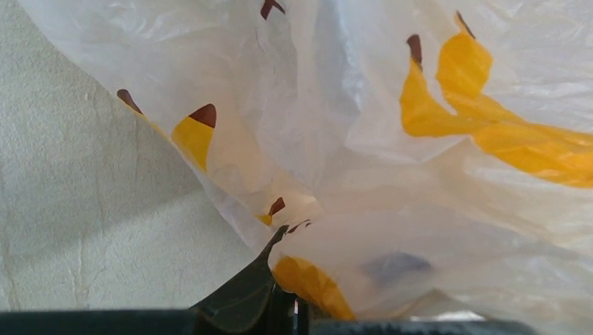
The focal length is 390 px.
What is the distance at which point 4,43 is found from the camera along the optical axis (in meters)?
0.131

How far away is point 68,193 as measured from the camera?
6.15 inches

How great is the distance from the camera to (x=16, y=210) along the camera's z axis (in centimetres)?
15.0

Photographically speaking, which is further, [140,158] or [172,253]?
[172,253]

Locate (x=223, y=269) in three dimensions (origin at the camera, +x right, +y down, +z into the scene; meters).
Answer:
(-0.037, 0.052, 0.202)

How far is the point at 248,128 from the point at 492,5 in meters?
0.152

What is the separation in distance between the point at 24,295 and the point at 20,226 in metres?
0.031

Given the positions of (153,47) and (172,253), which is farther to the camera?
(172,253)

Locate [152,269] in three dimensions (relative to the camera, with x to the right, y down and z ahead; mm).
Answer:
(-66, 47, 183)

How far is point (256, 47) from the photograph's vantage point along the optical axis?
153 mm

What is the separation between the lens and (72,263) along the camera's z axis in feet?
0.544

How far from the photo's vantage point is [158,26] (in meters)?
0.146

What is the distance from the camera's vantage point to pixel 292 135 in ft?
0.485

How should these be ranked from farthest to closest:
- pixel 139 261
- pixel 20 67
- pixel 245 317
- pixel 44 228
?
pixel 139 261, pixel 44 228, pixel 20 67, pixel 245 317

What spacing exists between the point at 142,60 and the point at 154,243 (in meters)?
0.080

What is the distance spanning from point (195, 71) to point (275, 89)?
31mm

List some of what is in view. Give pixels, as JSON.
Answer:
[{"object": "bag", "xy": [475, 58]}]

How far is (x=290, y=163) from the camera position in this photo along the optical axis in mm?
147
